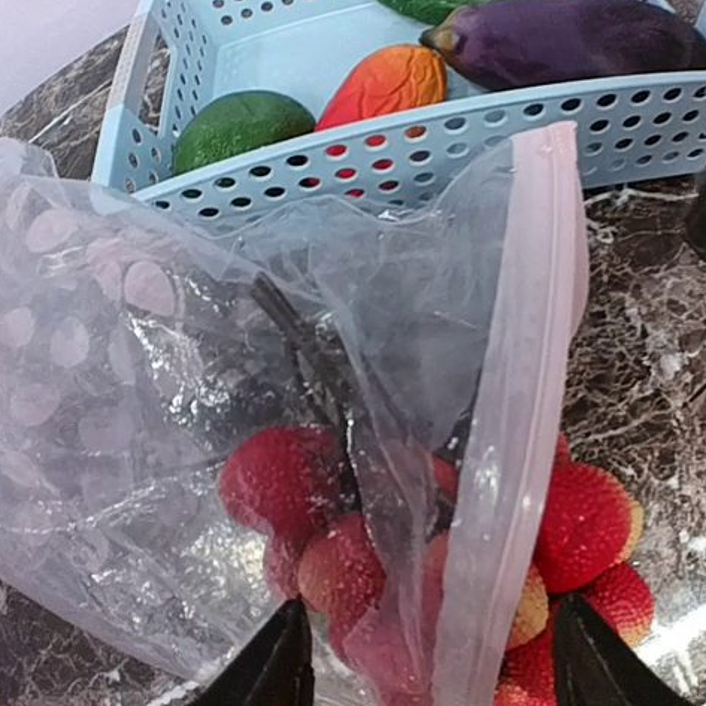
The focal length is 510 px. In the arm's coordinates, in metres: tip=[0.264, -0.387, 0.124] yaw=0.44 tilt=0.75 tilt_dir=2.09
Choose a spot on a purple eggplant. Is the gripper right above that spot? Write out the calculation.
Purple eggplant: pixel (532, 41)
Where the gripper would land: (433, 620)
Offset right in the image ≈ 0.046 m
Offset up in the image ≈ 0.218 m
Image right, in the arm's axes = (cos(yaw), sin(yaw)) = (cos(0.44), sin(0.44)) = (0.905, 0.426)
Image up, in the arm's axes = (-sin(yaw), cos(yaw)) = (-0.426, 0.905)
Move = offset right * image right + offset up * image up = 0.046 * (0.905, 0.426) + 0.218 * (-0.426, 0.905) = (-0.051, 0.217) m
Goal = tip + move = (0.264, -0.387) + (-0.051, 0.217) = (0.213, -0.170) m
Distance to move = sqrt((-0.051)^2 + 0.217^2) = 0.223 m
Lined up (within 0.02 m)? 0.223 >= 0.02, so no
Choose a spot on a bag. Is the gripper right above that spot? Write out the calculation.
Bag: pixel (124, 358)
Where the gripper would land: (433, 620)
Offset right in the image ≈ -0.128 m
Offset up in the image ≈ 0.078 m
Image right, in the arm's axes = (cos(yaw), sin(yaw)) = (cos(0.44), sin(0.44)) = (0.905, 0.426)
Image up, in the arm's axes = (-sin(yaw), cos(yaw)) = (-0.426, 0.905)
Move = offset right * image right + offset up * image up = -0.128 * (0.905, 0.426) + 0.078 * (-0.426, 0.905) = (-0.149, 0.016) m
Goal = tip + move = (0.264, -0.387) + (-0.149, 0.016) = (0.115, -0.371) m
Distance to move = sqrt((-0.149)^2 + 0.016^2) = 0.150 m
Lined up (within 0.02 m)? 0.150 >= 0.02, so no
